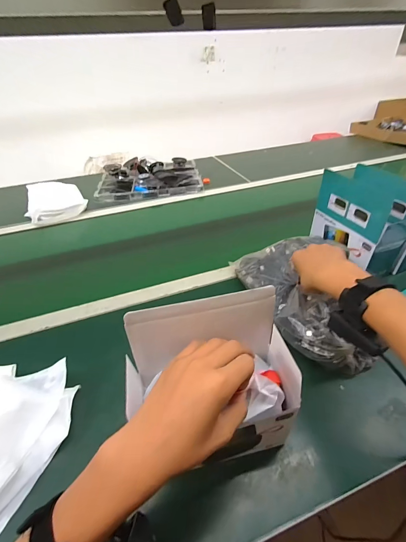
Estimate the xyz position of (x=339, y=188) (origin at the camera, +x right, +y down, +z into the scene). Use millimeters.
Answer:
(285, -173, 564)

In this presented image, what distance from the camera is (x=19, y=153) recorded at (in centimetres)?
186.8

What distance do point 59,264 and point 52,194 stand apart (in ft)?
0.949

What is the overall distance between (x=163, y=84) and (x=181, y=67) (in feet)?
0.648

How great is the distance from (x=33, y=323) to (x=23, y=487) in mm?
291

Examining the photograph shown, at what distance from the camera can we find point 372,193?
1.665ft

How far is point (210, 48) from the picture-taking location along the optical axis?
2252mm

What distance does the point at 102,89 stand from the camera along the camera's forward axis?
2.096 metres

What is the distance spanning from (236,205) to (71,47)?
5.738ft

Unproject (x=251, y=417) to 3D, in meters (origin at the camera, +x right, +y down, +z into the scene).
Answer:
(0.051, 0.155, 0.286)

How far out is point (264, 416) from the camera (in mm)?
287

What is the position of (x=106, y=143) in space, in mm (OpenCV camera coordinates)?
(-853, -1133, 2396)

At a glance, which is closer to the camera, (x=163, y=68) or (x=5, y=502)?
(x=5, y=502)

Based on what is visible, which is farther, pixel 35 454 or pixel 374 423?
pixel 374 423

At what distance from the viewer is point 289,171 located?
1.453 metres

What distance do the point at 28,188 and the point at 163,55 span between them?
182.3cm

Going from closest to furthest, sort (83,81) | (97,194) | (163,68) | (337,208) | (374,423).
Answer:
(374,423) < (337,208) < (97,194) < (83,81) < (163,68)

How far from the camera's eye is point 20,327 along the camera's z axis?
1.768ft

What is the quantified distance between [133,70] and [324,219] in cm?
225.8

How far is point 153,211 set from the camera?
99.7 centimetres

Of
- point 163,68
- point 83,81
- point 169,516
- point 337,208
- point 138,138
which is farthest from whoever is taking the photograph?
point 138,138

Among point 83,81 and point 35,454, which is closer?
point 35,454

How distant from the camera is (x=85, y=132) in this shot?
2.230 metres
